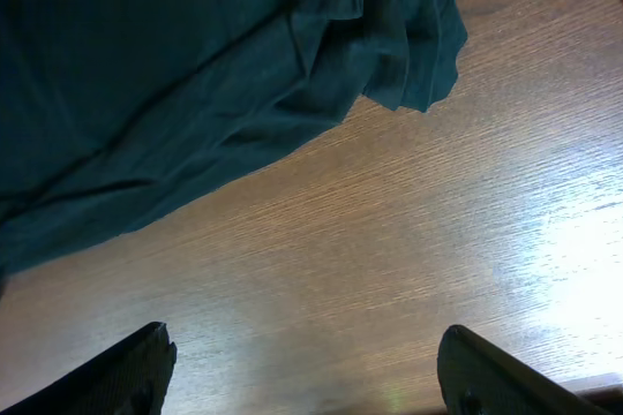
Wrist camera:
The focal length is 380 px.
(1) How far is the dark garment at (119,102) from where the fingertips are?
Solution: It's 273mm.
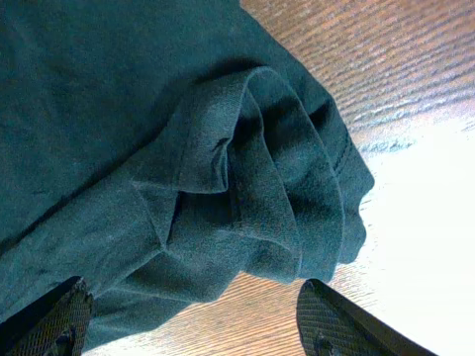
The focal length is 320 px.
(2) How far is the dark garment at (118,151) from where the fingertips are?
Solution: It's 98mm.
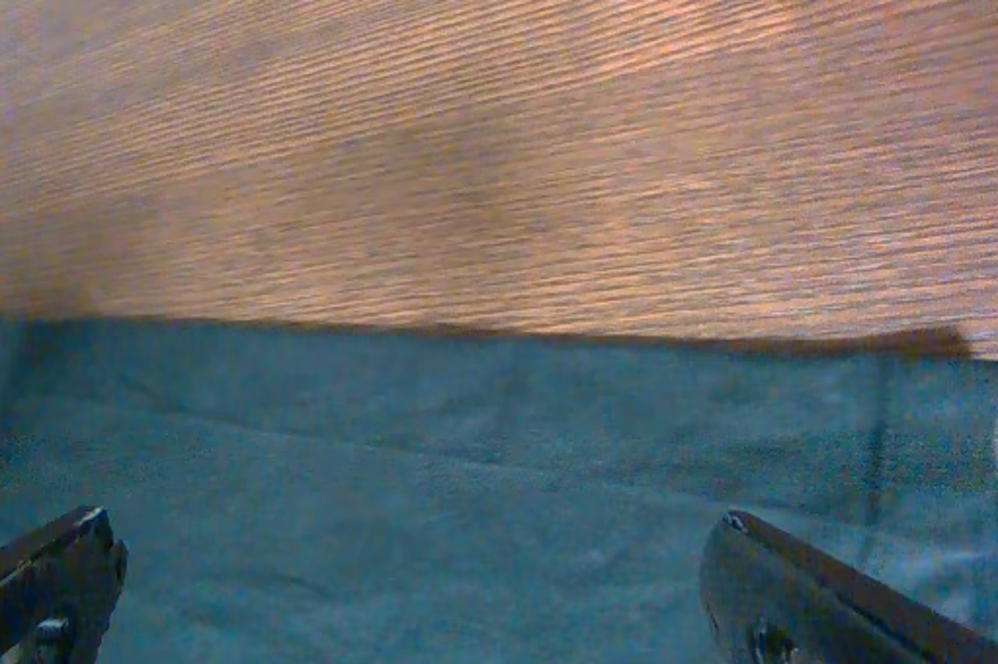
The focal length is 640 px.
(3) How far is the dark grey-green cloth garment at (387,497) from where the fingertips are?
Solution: It's 112mm.
